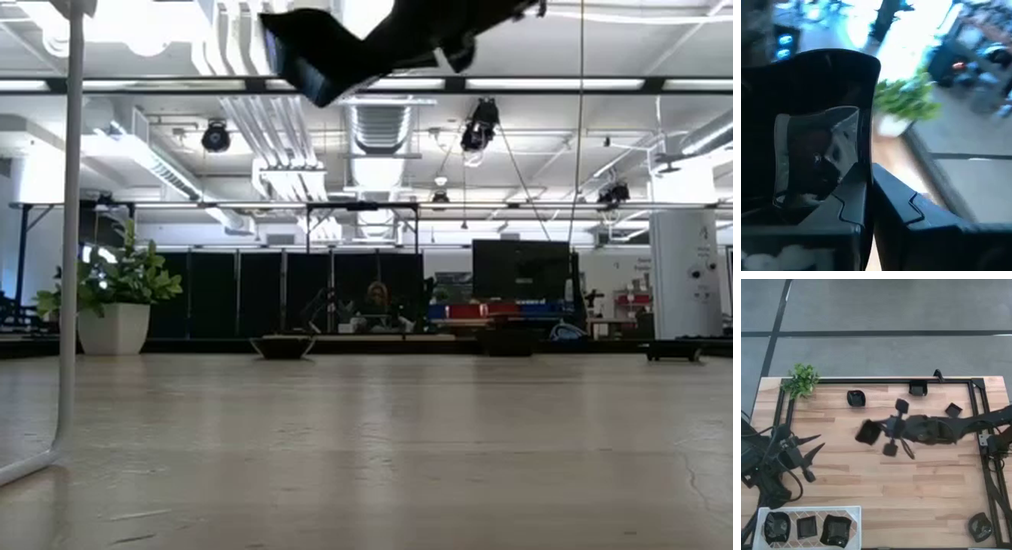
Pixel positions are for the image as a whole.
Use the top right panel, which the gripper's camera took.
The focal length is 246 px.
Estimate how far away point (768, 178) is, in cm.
13.5
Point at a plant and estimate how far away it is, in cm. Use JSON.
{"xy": [905, 101], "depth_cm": 50.3}
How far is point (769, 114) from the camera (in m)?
0.134
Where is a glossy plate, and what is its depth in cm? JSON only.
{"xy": [796, 143], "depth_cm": 13.3}
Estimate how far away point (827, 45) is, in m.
3.129
